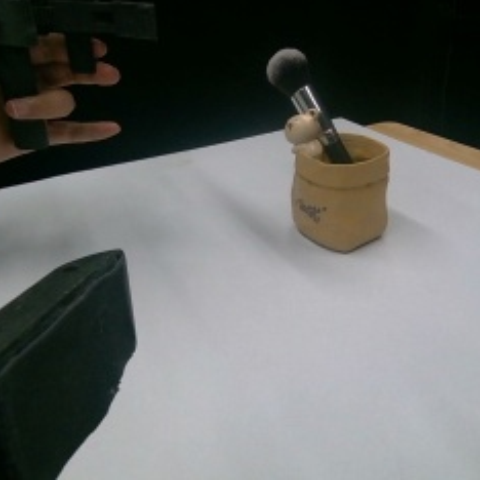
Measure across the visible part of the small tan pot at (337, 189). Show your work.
Real size ≈ 7.6 cm
Opposite edges: (292, 192), (384, 192)
Apparent size = 384 - 292 = 92 px
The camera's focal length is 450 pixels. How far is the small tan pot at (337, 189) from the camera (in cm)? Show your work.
Distance = focal length · real size / apparent size = 450 · 7.6 / 92 = 37.2 cm
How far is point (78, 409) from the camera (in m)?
0.069
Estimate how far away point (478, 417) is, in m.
0.225
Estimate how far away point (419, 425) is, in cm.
22.2
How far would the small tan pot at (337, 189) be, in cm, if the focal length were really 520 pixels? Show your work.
Distance = focal length · real size / apparent size = 520 · 7.6 / 92 = 43.0 cm
